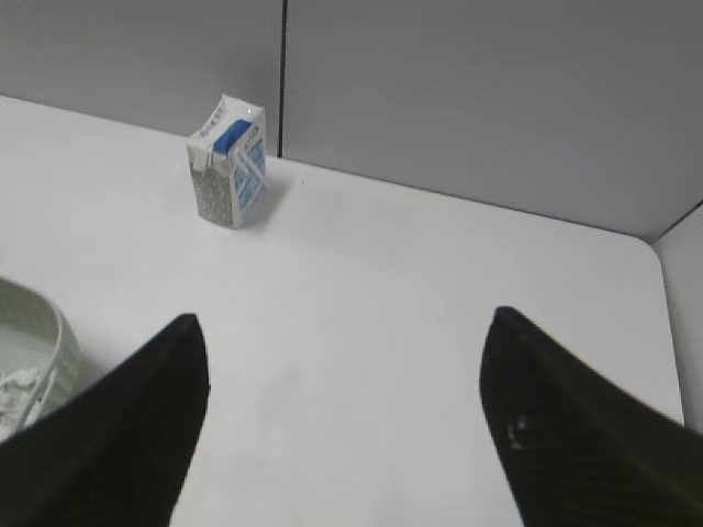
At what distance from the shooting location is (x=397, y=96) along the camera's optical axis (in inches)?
17.97

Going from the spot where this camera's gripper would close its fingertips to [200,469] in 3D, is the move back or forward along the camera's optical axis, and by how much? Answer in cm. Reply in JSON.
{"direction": "forward", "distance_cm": 26.6}

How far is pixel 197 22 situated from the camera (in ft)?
1.426

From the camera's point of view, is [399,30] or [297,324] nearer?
[399,30]

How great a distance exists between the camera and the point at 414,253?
509 mm

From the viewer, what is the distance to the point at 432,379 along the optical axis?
1.457 feet

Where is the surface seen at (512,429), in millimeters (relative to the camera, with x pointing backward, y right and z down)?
(-105, 31, 36)

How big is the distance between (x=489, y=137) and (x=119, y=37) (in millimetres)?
331

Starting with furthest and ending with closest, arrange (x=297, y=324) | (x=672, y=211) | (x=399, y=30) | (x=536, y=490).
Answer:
(x=672, y=211)
(x=297, y=324)
(x=399, y=30)
(x=536, y=490)

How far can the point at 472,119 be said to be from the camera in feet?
1.516

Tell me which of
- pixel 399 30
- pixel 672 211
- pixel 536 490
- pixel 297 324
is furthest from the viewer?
pixel 672 211

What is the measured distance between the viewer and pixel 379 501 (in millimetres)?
391

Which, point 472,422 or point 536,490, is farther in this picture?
point 472,422

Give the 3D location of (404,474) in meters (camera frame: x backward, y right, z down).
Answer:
(-0.402, 0.038, 0.172)

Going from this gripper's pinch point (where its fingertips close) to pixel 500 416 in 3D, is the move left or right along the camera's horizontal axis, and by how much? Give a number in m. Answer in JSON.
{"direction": "right", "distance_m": 0.031}

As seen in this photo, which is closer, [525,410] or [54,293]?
[525,410]

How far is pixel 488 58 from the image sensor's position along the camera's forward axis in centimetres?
41.1

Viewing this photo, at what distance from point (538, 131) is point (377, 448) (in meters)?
0.291

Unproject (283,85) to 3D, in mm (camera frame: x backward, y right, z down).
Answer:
(-471, -61, -138)

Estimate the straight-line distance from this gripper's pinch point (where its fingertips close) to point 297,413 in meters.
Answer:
0.316

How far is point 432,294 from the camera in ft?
1.596

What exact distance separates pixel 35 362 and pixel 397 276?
0.298m

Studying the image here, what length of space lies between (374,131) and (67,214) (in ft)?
0.934

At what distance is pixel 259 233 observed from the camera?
498 mm

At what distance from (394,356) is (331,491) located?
0.115 meters

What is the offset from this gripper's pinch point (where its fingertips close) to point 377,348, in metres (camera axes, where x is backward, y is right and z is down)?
(-0.331, 0.021, 0.063)

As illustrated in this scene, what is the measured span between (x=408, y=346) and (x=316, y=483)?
0.428 feet
